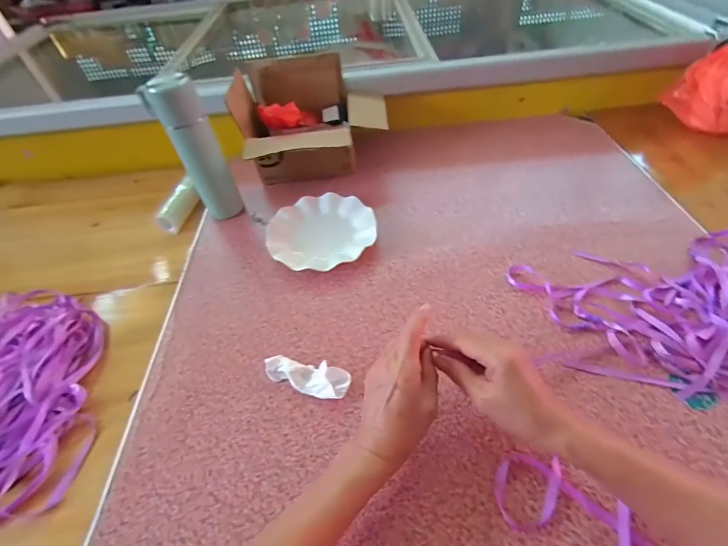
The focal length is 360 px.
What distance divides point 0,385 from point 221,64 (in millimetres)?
1905

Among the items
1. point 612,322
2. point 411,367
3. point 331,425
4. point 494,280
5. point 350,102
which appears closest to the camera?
point 411,367

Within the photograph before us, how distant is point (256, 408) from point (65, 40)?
205.1 cm

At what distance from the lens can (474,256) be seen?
0.573m

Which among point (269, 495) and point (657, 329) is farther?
point (657, 329)

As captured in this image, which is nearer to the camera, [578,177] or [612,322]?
[612,322]

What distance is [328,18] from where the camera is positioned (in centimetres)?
182.6

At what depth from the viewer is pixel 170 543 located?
1.185 ft

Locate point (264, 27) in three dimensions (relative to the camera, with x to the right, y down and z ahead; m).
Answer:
(-0.500, -1.233, 1.835)

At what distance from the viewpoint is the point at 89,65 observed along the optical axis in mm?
1765

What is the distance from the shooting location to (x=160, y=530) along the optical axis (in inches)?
14.48

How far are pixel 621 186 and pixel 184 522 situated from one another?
0.814 m

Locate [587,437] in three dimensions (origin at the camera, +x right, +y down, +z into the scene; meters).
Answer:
(0.195, 0.143, 0.313)

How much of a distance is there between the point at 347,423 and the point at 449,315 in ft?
0.653

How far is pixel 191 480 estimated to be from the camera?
1.302 ft

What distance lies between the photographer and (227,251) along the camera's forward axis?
24.57 inches

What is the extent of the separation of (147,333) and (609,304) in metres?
0.690

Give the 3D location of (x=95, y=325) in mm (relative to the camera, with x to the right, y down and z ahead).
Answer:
(-414, 82, 563)

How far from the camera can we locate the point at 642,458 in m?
0.298

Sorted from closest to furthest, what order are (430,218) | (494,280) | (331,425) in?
(331,425)
(494,280)
(430,218)

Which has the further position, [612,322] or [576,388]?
[612,322]

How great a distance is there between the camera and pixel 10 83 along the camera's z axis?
1.371m

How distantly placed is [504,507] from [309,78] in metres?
0.760
